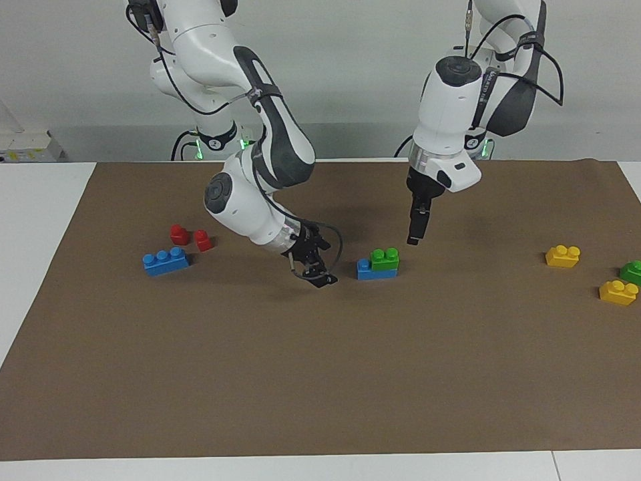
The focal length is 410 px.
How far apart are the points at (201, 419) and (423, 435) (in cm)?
43.9
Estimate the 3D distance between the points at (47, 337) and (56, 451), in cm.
25.0
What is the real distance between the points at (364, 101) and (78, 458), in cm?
158.9
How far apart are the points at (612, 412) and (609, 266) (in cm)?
37.3
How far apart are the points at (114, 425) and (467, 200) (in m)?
0.994
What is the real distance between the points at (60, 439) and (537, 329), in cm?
101.2
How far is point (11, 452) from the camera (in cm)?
77.2
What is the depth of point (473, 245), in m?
1.073
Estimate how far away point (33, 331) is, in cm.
91.0
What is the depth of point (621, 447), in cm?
80.1
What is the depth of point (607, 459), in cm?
78.5
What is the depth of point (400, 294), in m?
0.985
